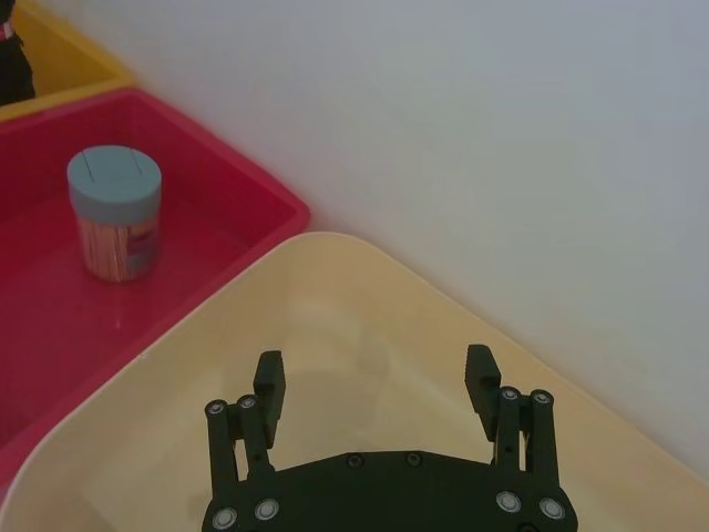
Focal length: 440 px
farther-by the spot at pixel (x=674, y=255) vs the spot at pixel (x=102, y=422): 1.6 inches
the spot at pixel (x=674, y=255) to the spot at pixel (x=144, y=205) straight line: 11.5 inches
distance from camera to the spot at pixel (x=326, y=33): 10.9 inches
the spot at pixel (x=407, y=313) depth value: 11.7 inches
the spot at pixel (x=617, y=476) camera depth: 11.1 inches
